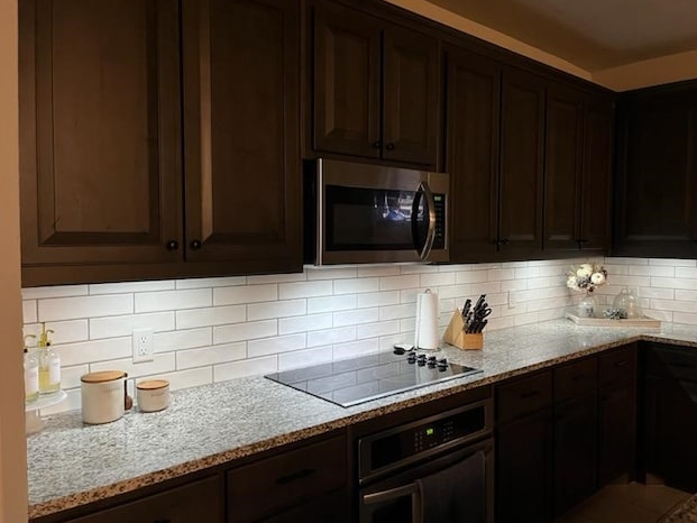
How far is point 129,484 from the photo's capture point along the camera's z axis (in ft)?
4.14

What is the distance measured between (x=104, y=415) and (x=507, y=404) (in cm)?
158

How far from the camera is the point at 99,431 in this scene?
1.58 m

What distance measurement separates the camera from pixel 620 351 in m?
2.99

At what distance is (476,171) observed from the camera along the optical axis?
2593 millimetres

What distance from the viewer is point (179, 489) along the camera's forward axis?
1355 mm

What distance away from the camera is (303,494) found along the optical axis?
1.62 m

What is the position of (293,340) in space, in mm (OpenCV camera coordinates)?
(-235, 339, 2307)

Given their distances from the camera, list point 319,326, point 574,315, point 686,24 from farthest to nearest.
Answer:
point 574,315 > point 686,24 > point 319,326

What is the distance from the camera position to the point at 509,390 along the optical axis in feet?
7.57

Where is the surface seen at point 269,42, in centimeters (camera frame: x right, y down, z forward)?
(-26, -74, 182)

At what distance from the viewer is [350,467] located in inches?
68.6

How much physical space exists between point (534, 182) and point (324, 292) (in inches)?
52.9

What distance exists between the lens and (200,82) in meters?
1.65

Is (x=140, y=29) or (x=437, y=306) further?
(x=437, y=306)

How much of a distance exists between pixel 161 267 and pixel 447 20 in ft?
7.02

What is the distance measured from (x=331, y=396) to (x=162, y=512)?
28.2 inches

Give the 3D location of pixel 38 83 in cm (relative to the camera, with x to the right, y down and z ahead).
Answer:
(-78, -45, 136)

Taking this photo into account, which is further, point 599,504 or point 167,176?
point 599,504

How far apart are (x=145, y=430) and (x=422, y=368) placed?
117 cm

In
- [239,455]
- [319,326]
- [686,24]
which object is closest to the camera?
[239,455]

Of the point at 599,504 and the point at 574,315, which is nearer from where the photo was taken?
the point at 599,504

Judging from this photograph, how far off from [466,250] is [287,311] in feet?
2.95
